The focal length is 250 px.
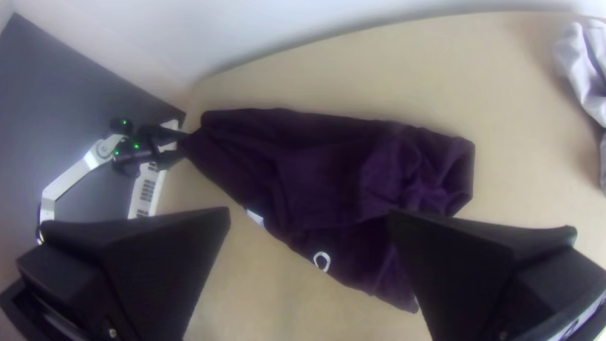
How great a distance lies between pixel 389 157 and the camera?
247 millimetres

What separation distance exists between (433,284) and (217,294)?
486 millimetres

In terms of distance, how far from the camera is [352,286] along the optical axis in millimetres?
277

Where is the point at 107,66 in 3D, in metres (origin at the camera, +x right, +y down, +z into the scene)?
(-1.250, -0.622, 1.147)

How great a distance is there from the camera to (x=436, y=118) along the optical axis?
303mm

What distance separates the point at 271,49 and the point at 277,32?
9.1 cm

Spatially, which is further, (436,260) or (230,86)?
(230,86)

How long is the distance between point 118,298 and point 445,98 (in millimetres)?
377

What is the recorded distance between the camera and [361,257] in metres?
0.274

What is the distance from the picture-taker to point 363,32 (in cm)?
42.8

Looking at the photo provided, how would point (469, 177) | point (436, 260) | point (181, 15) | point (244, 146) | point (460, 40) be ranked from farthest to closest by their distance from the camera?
point (181, 15), point (244, 146), point (460, 40), point (469, 177), point (436, 260)

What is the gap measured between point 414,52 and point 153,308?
432 mm

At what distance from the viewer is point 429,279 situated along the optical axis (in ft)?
0.236

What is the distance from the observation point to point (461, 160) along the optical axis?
0.244 m

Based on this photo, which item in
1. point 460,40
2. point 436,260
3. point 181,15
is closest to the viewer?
point 436,260

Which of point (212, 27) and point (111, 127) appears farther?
point (212, 27)

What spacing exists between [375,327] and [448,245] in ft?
0.914

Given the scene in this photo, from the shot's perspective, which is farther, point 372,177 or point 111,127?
point 111,127

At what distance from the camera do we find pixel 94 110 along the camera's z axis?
117.3 cm

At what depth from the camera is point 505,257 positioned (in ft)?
0.129

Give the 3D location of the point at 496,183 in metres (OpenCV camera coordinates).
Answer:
(0.226, 0.021, 0.235)

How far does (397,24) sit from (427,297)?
460 mm

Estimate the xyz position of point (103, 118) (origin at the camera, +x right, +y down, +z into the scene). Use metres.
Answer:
(-1.289, -0.299, 1.237)
